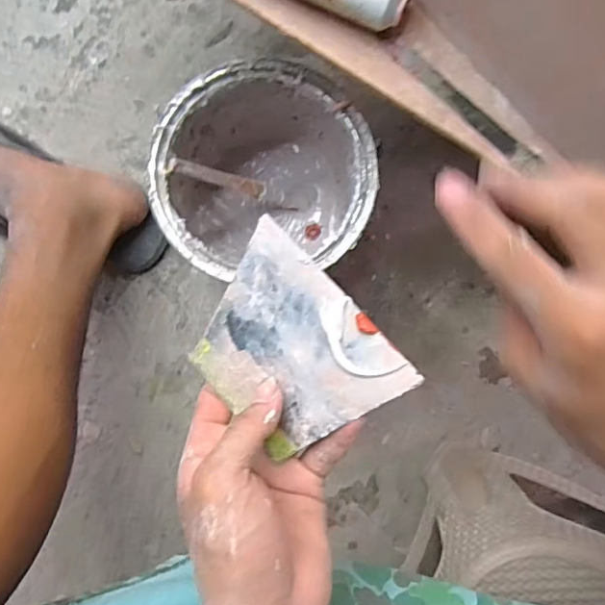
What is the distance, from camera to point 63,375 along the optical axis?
0.432 metres

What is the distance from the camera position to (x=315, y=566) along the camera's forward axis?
282 millimetres

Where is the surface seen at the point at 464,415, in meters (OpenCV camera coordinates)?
(0.173, 0.119, 0.591)

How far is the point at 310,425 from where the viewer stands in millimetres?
299

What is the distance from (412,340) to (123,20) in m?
0.480

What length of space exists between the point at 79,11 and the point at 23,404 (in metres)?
0.443

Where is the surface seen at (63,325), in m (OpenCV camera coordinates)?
(-0.197, 0.018, 0.447)

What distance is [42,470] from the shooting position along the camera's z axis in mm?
387

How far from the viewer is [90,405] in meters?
0.595

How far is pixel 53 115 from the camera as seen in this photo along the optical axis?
58.2cm

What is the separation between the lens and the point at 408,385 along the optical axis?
0.887 feet

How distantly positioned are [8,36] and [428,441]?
25.44 inches

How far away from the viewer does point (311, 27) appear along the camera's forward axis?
1.049ft

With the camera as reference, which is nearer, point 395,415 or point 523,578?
point 523,578

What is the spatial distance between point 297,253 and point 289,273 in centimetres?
1.2

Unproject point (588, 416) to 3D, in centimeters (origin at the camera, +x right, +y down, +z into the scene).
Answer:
(11.9, 4.7, 23.0)

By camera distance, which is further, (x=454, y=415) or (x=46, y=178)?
(x=454, y=415)

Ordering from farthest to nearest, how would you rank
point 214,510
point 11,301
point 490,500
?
point 490,500 > point 11,301 > point 214,510

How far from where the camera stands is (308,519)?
0.972ft

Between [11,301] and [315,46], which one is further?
[11,301]

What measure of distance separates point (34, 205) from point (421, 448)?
0.459 m

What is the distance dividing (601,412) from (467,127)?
178 millimetres

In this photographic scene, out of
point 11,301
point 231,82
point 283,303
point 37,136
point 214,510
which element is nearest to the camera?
point 214,510
